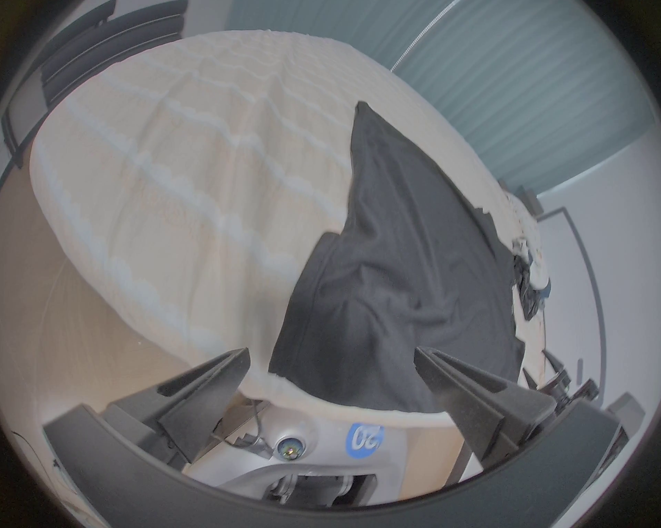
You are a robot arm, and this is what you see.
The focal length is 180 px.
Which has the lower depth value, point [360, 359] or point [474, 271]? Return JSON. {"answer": "point [360, 359]"}
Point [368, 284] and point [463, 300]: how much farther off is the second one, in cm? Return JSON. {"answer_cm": 8}
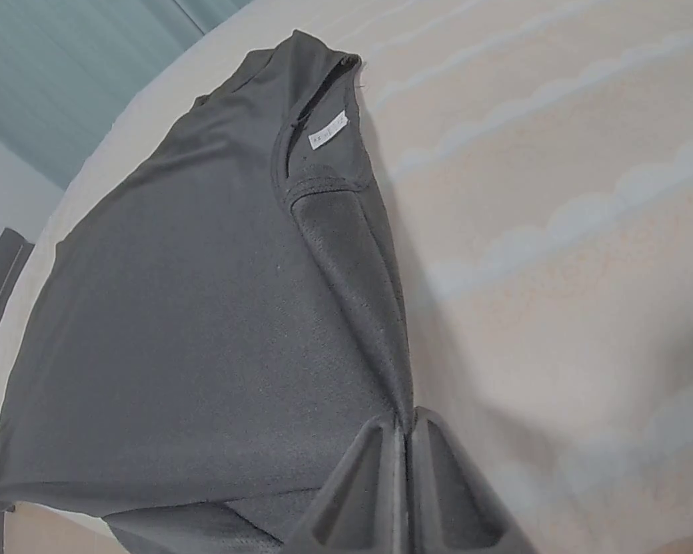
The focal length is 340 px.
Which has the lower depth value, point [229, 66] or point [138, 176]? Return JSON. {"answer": "point [138, 176]"}
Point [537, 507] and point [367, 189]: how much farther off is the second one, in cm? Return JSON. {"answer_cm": 8}
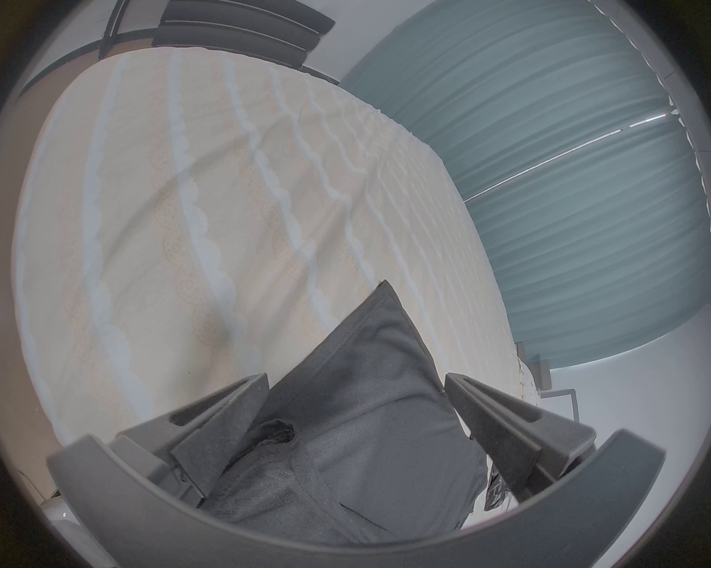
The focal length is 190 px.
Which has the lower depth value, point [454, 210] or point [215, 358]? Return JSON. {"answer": "point [215, 358]"}
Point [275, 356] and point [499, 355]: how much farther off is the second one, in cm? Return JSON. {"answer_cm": 52}
